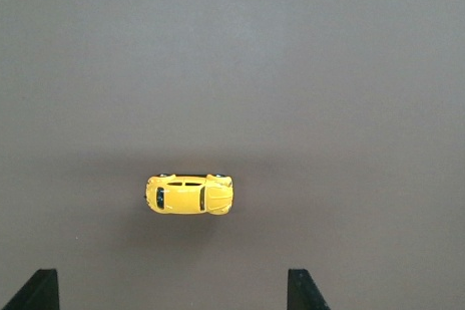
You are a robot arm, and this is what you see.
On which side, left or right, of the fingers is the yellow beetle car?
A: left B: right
A
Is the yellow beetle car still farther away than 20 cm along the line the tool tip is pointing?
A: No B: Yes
B
